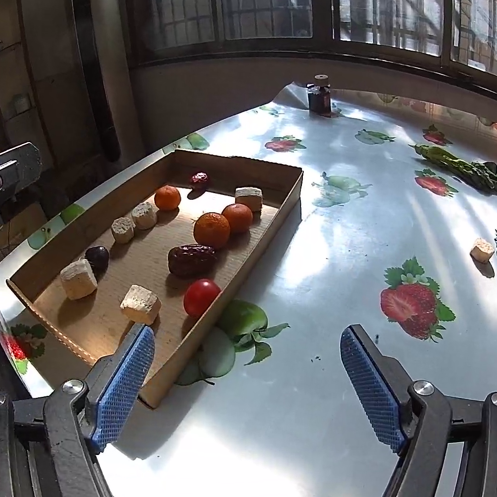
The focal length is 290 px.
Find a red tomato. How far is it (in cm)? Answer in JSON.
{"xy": [201, 296], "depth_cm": 21.6}
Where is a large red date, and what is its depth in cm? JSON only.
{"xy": [191, 259], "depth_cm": 25.3}
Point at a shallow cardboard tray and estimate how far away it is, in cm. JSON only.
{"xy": [289, 201], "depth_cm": 30.8}
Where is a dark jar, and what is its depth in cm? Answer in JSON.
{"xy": [319, 96], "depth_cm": 62.5}
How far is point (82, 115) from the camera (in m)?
1.592
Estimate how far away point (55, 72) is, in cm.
130.9
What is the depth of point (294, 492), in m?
0.127
